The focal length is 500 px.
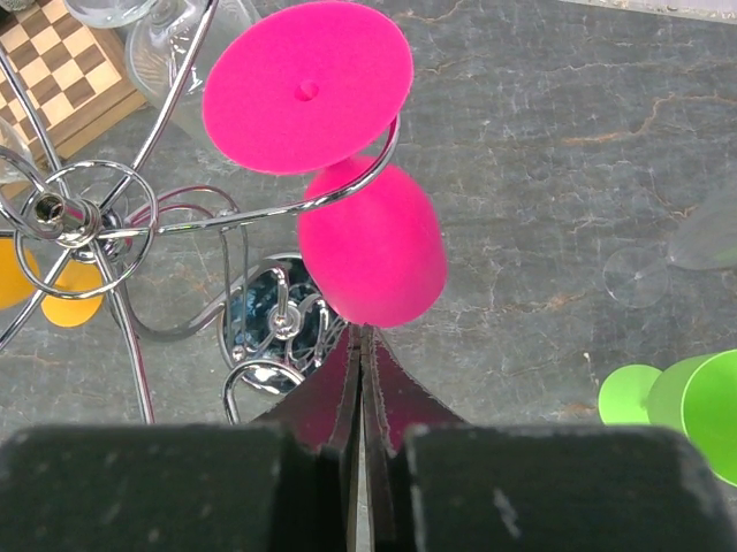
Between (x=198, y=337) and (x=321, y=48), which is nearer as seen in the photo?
(x=321, y=48)

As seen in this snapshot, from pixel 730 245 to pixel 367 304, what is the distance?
0.228m

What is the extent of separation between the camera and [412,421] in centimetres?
7.8

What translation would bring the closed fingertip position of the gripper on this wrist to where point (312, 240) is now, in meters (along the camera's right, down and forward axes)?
(-0.026, -0.035, 0.100)

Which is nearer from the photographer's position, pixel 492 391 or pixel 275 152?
pixel 275 152

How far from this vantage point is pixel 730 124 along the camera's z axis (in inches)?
19.51

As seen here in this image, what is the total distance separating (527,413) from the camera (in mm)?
458

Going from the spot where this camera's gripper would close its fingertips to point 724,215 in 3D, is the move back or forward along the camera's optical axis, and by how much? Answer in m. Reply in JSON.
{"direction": "forward", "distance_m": 0.145}

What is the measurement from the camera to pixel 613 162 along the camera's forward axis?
50.0 cm

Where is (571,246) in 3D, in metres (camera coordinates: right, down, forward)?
(0.199, -0.029, 0.487)

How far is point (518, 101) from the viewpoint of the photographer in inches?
20.69

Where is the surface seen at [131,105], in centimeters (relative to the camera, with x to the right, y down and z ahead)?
(-27.2, -19.6, 56.7)

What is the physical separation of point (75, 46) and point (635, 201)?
2.099ft

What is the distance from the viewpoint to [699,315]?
1.509 feet

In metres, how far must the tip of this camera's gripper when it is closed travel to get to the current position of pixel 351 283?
0.106

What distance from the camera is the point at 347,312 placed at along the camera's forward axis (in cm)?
27.6

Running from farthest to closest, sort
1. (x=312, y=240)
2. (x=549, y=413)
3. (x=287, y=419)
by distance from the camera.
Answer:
(x=549, y=413), (x=312, y=240), (x=287, y=419)

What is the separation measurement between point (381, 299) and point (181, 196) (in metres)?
0.369

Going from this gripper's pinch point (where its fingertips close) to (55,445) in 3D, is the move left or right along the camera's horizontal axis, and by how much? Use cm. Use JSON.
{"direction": "left", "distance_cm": 1.9}

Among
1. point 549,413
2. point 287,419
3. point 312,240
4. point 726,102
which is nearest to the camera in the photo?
point 287,419

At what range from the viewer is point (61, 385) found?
51.3 centimetres

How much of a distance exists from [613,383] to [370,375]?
424 millimetres

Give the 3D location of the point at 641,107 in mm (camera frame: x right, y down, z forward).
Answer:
(281, -173, 510)

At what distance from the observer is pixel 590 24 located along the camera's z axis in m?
0.536

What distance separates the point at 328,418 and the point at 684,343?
48.2 cm

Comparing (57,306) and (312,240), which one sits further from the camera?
(57,306)

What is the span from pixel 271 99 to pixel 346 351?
0.101 metres
